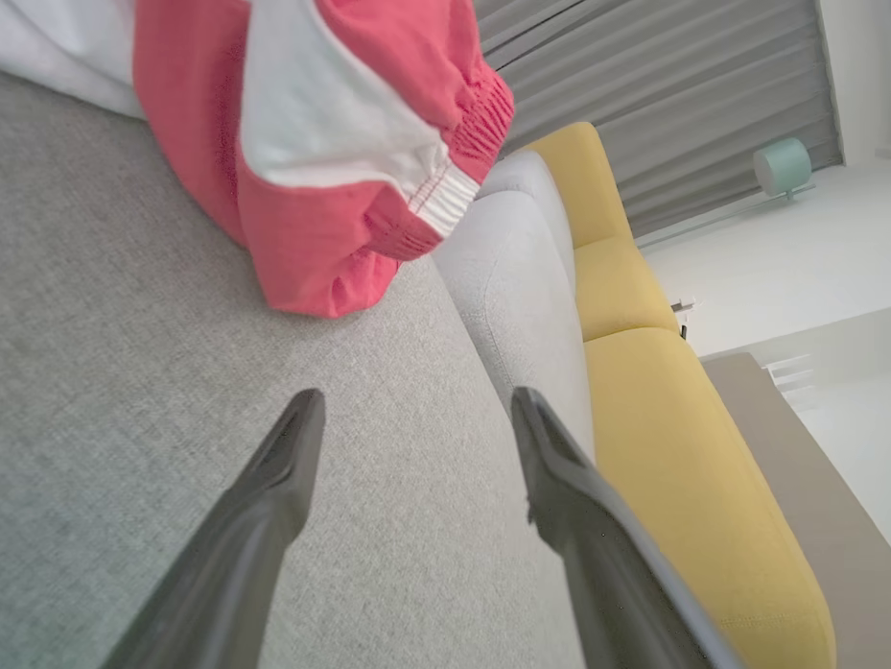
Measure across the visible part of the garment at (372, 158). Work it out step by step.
Physical size ≈ 10.3 cm
Edge pixels: (168, 158), (494, 158)
Apparent size = 494 − 168 = 326 px
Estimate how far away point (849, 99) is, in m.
2.780
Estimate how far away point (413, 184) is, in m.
0.144
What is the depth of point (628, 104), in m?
3.137
